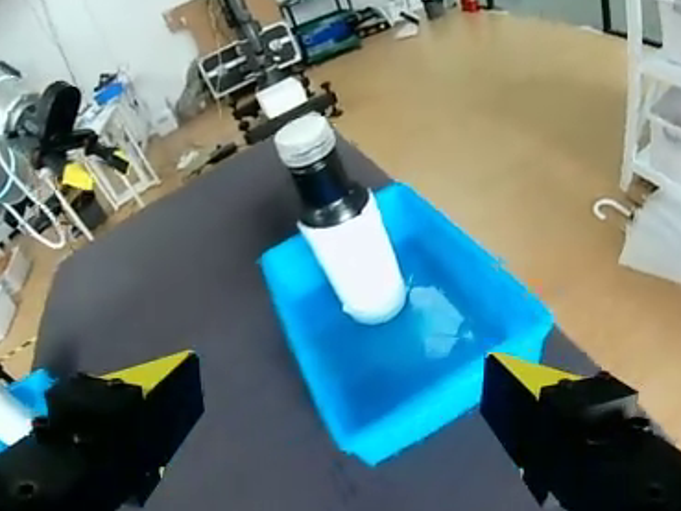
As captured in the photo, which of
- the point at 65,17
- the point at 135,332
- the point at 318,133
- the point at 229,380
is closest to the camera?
the point at 318,133

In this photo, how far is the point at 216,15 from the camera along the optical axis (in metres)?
3.258

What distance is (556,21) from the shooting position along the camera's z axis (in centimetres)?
271.8

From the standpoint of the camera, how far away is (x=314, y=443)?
31.2 centimetres

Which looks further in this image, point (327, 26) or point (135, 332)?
point (327, 26)

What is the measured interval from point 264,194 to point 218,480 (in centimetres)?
44.7

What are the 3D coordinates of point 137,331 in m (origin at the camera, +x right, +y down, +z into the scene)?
(-0.287, 0.112, 0.495)

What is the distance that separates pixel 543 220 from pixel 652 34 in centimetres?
225.4

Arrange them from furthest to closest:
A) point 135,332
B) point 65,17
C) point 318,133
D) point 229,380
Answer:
point 65,17 → point 135,332 → point 229,380 → point 318,133

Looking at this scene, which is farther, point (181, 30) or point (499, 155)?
point (181, 30)

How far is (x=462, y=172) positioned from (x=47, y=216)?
2.611 metres

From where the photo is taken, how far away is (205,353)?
1.407 ft

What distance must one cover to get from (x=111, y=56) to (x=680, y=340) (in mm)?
4822

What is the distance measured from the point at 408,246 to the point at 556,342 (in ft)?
0.633

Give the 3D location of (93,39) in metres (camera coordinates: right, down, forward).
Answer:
(-2.665, -2.199, 3.044)

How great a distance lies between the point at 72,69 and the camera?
3.116m

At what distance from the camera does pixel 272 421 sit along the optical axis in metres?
0.341

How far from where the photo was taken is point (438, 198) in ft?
5.427

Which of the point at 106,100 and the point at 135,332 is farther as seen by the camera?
the point at 106,100

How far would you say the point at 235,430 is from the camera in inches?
13.55

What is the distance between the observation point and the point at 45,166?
15.53 inches

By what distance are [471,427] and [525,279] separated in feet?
3.495

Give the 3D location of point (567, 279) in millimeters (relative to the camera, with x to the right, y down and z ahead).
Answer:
(743, 92, 1132)
